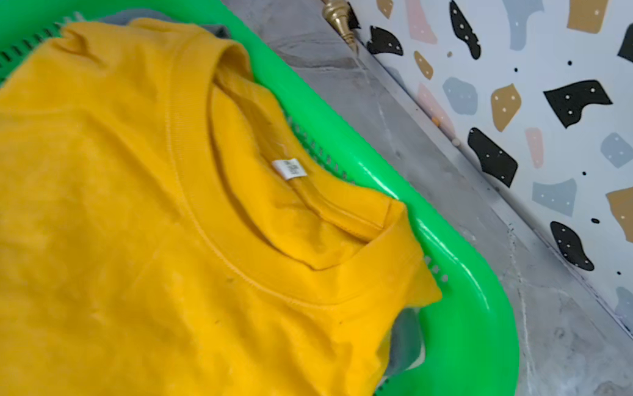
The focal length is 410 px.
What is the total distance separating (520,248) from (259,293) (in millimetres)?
226

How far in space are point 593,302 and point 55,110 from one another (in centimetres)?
41.0

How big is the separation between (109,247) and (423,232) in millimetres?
175

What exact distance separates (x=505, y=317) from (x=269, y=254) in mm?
138

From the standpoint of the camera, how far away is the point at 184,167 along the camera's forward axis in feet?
0.847

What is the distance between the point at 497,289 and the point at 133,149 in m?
0.224

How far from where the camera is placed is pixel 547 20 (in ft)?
0.873

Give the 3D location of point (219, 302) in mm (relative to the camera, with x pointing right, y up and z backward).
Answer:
(-52, -55, -230)

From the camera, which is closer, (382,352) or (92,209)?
(382,352)

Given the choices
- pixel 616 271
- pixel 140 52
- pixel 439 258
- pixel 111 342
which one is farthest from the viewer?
pixel 616 271

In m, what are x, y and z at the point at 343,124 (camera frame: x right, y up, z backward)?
(0.018, 0.041, -0.263)

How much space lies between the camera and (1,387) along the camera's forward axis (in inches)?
7.66

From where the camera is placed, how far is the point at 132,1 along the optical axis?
12.48 inches

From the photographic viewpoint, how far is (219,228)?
0.250 m

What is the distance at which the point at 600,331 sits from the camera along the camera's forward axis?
0.293 metres

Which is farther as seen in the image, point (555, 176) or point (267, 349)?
point (555, 176)

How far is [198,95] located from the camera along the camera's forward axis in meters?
0.256

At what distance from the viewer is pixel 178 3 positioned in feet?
1.058

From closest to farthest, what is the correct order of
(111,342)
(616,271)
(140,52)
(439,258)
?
(111,342), (439,258), (140,52), (616,271)

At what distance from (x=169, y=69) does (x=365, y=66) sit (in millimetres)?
222

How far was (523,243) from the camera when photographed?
1.123ft

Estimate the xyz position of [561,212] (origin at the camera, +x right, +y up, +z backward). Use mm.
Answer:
(206, -11, -322)
